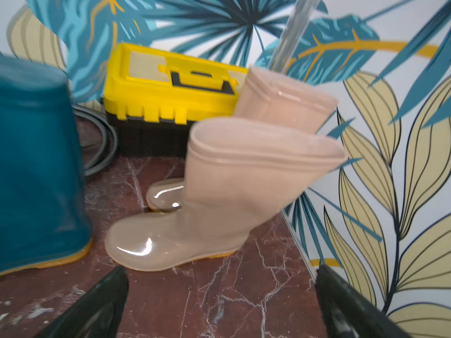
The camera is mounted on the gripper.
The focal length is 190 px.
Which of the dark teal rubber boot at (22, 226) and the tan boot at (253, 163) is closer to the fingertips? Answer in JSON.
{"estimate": "tan boot"}
